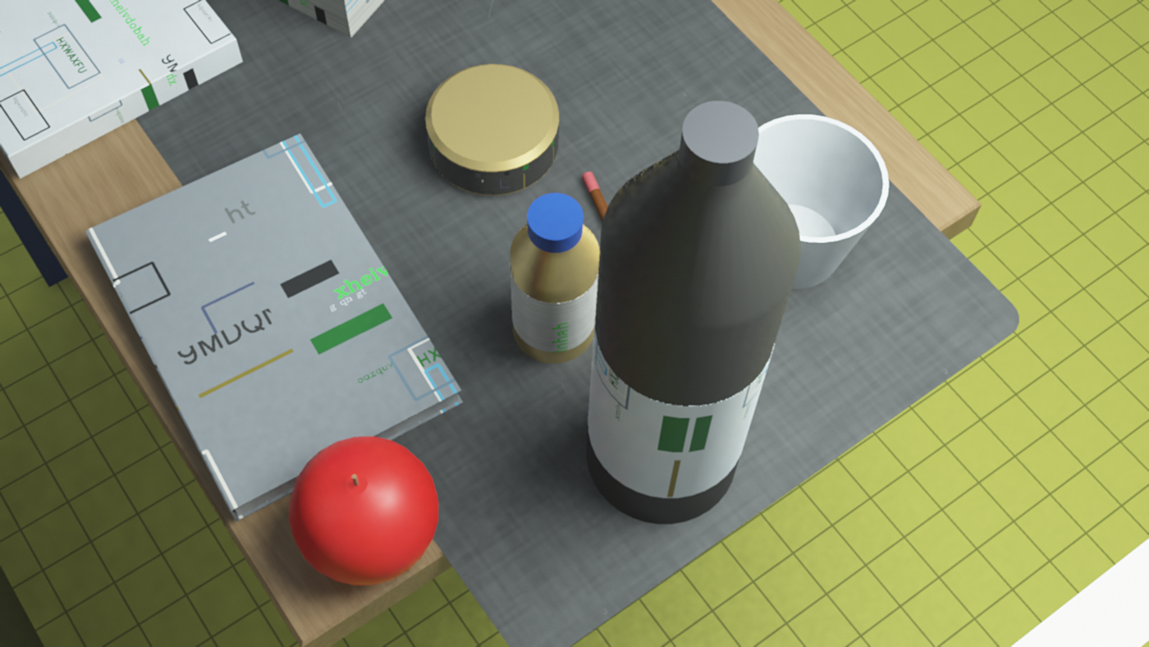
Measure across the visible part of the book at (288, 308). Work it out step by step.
Physical size ≈ 14.5 cm
Edges: (161, 376), (380, 261)
Size in the image = sqrt((380 - 161)^2 + (376 - 261)^2) = 247 px
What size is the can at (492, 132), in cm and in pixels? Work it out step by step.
Physical size ≈ 8.8 cm
Edges: (492, 64), (492, 195)
Size in the image = 195 - 64 = 131 px
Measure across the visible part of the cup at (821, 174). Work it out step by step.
Physical size ≈ 9.0 cm
Edges: (804, 115), (846, 255)
Size in the image = sqrt((846 - 804)^2 + (255 - 115)^2) = 146 px
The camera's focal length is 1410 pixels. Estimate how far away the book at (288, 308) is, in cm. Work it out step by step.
Depth = focal length * physical size / size in the image = 1410 * 14.5 / 247 = 82.8 cm
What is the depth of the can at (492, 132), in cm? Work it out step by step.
Depth = focal length * physical size / size in the image = 1410 * 8.8 / 131 = 94.7 cm
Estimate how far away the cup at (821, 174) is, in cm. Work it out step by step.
Depth = focal length * physical size / size in the image = 1410 * 9.0 / 146 = 86.9 cm
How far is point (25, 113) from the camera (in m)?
0.90
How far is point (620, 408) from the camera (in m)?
0.69
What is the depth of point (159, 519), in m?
1.54
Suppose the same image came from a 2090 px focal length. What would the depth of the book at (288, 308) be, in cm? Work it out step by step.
Depth = focal length * physical size / size in the image = 2090 * 14.5 / 247 = 122.7 cm
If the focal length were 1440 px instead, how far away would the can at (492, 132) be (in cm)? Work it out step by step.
Depth = focal length * physical size / size in the image = 1440 * 8.8 / 131 = 96.7 cm
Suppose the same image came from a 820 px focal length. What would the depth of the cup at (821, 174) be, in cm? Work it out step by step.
Depth = focal length * physical size / size in the image = 820 * 9.0 / 146 = 50.5 cm
